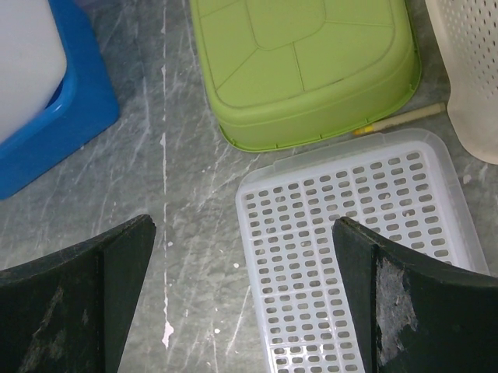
Operator: distance left right from fingers to the cream perforated basket at (464, 23) (centimetres)? Use signs: + is right.
Robot: +19
Operator: Robot, how far forward along the approach axis is the lime-green plastic tub at (299, 73) from your fingertips (centimetres)?
Robot: 23
Operator: how far is the lime-green plastic tub at (299, 73) off the gripper centerline, left or right (centimetres)? Count right as positive.
Robot: +5
Operator: Looking at the image, is the blue container at (82, 109) situated on the gripper's left or right?
Robot: left
